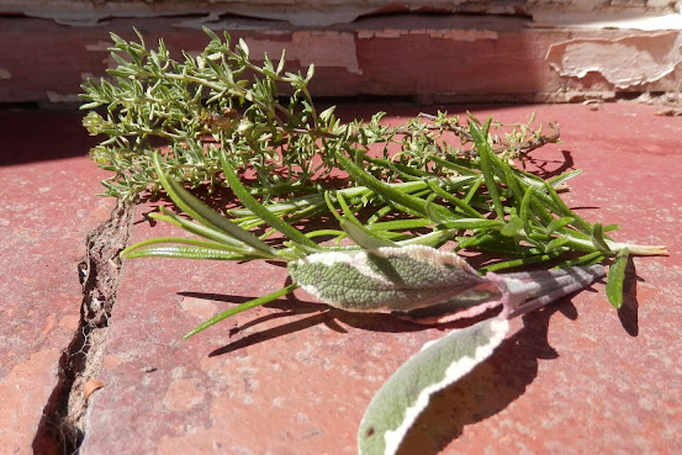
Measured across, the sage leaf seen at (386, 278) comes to 1.3 cm.
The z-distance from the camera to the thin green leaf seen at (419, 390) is 16.3 cm.
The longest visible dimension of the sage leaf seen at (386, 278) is 4.0 cm.
